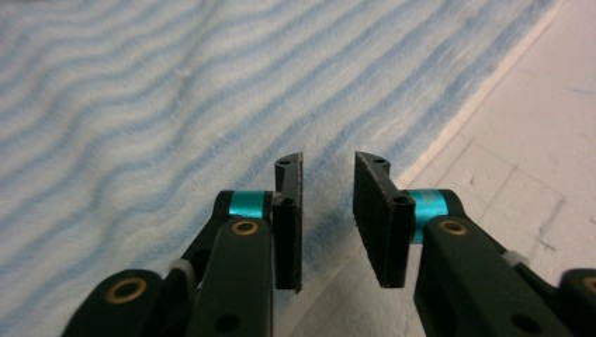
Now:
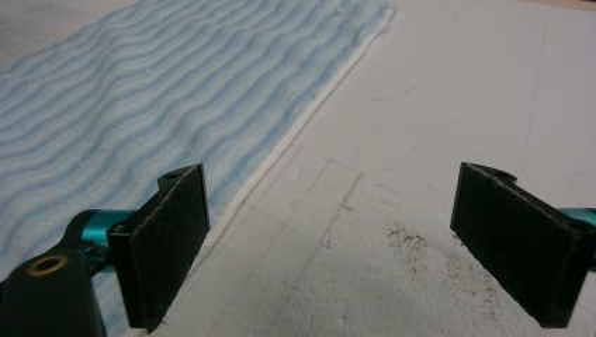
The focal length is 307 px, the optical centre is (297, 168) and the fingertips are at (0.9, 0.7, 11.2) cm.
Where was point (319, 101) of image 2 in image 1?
[496, 79]
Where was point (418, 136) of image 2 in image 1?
out of view
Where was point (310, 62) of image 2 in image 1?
[480, 20]
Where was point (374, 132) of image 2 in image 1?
[578, 139]
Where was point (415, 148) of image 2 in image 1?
out of view
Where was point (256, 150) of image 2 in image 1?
[415, 134]
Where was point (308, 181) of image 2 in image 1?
[487, 193]
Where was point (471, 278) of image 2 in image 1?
out of view
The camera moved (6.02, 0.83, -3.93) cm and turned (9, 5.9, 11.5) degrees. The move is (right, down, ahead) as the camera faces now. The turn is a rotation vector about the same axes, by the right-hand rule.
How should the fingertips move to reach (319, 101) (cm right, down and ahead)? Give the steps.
In image 1: (496, 79)
Lens distortion: small
With the camera's turn undone = (496, 79) rotated by (-9, -5.9, -11.5) degrees = (433, 101)
Disparity in x = 433 - 319 = 114 px
Pixels from centre = 433 - 297 = 136 px
Depth = (focal length * move right - pixels from centre * move ahead) / disparity = (307 * 6.02 - 136 * (-3.93)) / 114 = (1848.14 - (-534.48)) / 114 = 2382.62 / 114 = 20.9 cm
Right of the camera = (x - centre x) * depth / focal length = (319 - 297) * 20.9 / 307 = 1.5 cm
Down from the camera = (y - centre y) * depth / focal length = (101 - 168) * 20.9 / 307 = -4.6 cm
From the fingertips = (right, down, depth) - fingertips = (1.5, -4.6, 20.9) - (0.9, 0.7, 11.2) = (0.6, -5.3, 9.7) cm
Between the fingers? no
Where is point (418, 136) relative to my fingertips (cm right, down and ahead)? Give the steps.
In image 1: out of view, so can't triangulate
Depth by eye: about 18.3 cm
Right of the camera = (x - centre x) * depth / focal length = (418 - 297) * 18.3 / 307 = 7.2 cm
Down from the camera = (y - centre y) * depth / focal length = (136 - 168) * 18.3 / 307 = -1.9 cm
From the fingertips = (right, down, depth) - fingertips = (7.2, -1.9, 18.3) - (0.9, 0.7, 11.2) = (6.3, -2.6, 7.1) cm
Between the fingers? no
